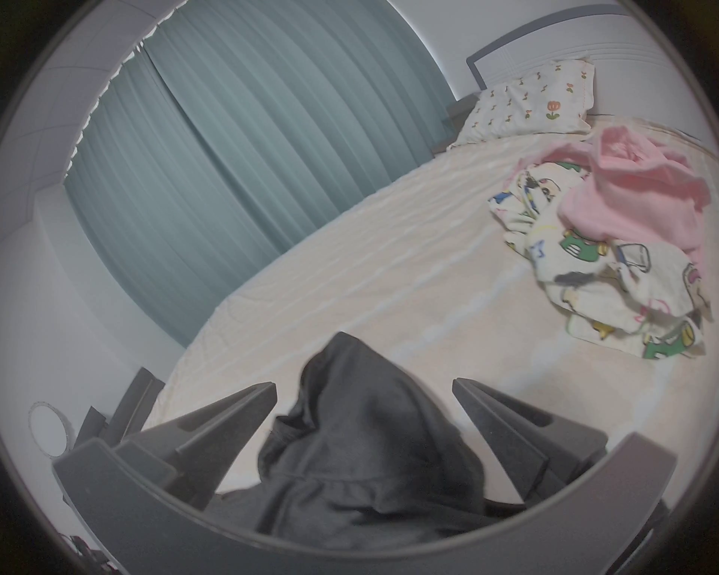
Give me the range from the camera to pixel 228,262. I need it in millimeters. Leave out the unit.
1303
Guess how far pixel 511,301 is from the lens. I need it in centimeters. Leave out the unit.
14.0
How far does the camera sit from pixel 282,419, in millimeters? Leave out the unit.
148
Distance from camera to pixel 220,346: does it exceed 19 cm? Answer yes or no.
Yes
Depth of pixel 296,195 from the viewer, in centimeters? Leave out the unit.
115.2
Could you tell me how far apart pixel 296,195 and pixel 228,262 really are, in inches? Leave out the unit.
28.8
